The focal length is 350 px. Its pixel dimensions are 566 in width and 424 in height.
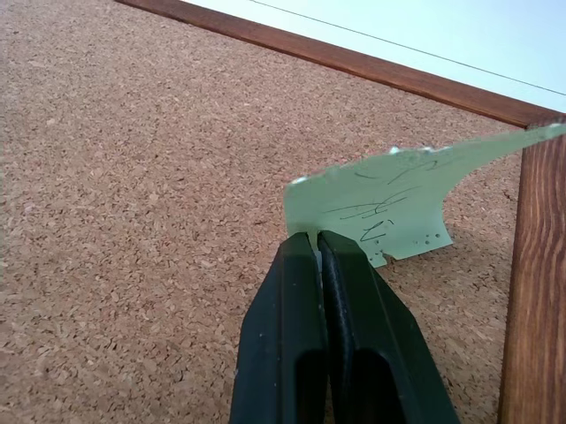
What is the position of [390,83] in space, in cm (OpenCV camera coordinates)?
(5.4, -6.3, 16.8)

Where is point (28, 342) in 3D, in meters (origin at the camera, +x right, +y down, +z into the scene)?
(-0.066, 0.034, 0.090)

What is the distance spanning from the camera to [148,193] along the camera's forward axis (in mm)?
121

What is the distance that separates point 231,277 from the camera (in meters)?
0.10

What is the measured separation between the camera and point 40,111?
14.3cm

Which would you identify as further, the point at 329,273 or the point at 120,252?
the point at 120,252

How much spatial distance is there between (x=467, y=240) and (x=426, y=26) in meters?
0.17

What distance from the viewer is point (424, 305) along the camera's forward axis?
0.338 ft

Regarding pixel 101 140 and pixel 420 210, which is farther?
pixel 101 140

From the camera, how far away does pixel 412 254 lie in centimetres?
11.1

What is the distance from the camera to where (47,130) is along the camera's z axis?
13.6cm

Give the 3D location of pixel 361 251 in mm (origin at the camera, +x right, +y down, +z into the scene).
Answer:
(20, 9, 83)

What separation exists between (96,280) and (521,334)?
123 mm

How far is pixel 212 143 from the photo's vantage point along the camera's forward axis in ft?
0.45

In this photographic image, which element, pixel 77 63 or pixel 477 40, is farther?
pixel 477 40

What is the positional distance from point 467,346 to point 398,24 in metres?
0.21

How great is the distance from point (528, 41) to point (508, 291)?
201 mm

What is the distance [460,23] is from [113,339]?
27.3 centimetres

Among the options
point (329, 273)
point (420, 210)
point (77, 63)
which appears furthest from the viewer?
point (77, 63)

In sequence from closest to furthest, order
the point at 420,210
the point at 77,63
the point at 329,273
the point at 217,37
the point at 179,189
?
the point at 329,273 < the point at 420,210 < the point at 179,189 < the point at 77,63 < the point at 217,37

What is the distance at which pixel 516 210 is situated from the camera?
127 mm

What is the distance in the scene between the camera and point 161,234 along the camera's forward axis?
0.11 metres

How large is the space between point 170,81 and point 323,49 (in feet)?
0.26
